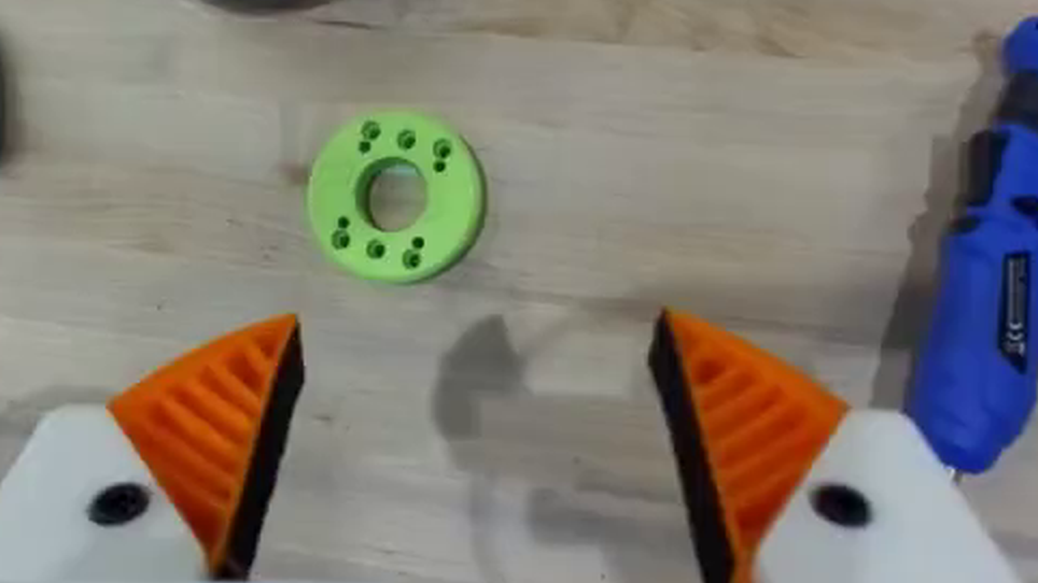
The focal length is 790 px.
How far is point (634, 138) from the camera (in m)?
0.403
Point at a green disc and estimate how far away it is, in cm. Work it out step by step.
Pixel: (390, 140)
Opposite edges: (309, 197), (485, 197)
Apparent size = 485 - 309 = 176 px
Physical size ≈ 9.1 cm
Distance = focal length · physical size / apparent size = 790 · 9.1 / 176 = 40.8 cm
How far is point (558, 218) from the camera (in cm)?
40.6
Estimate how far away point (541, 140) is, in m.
0.409
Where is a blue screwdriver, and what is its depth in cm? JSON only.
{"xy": [1013, 269], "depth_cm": 33.5}
